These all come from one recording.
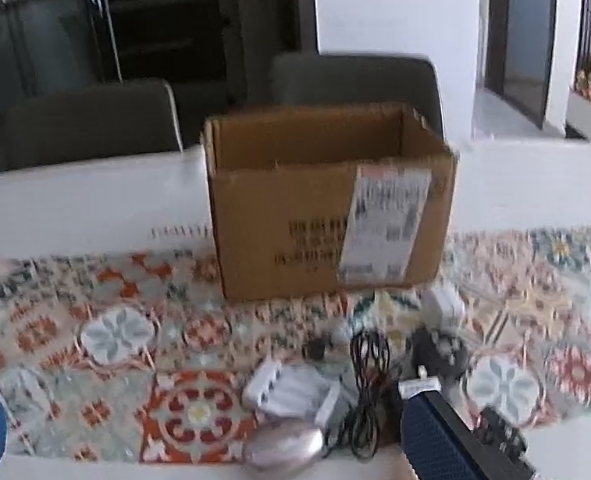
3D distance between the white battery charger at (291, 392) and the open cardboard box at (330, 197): 17.5 cm
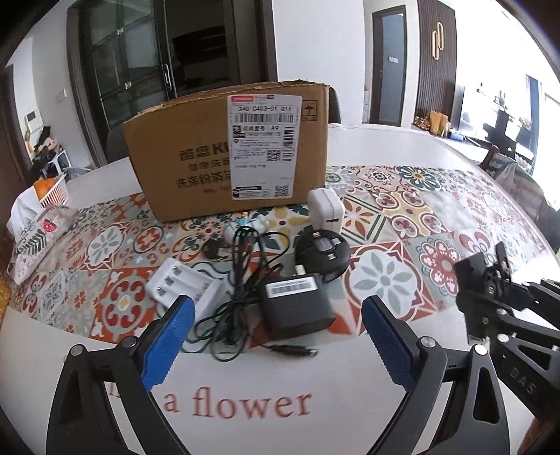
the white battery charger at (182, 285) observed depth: 19.4 cm
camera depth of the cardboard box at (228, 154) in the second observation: 21.6 cm
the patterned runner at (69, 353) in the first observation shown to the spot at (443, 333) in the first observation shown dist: 36.5 cm
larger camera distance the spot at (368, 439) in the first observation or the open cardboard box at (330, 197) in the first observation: the open cardboard box at (330, 197) in the first observation
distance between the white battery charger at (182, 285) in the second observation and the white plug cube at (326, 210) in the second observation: 16.0 cm
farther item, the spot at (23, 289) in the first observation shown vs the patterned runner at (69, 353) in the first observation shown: the spot at (23, 289) in the first observation shown
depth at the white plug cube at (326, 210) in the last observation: 20.6 cm
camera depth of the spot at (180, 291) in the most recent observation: 18.9 cm
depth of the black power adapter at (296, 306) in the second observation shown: 15.0 cm
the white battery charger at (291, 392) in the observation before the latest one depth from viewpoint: 39.6 cm
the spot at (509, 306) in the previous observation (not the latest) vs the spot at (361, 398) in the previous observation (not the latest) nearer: the spot at (361, 398) in the previous observation (not the latest)
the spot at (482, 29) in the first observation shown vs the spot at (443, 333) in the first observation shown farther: the spot at (482, 29) in the first observation shown
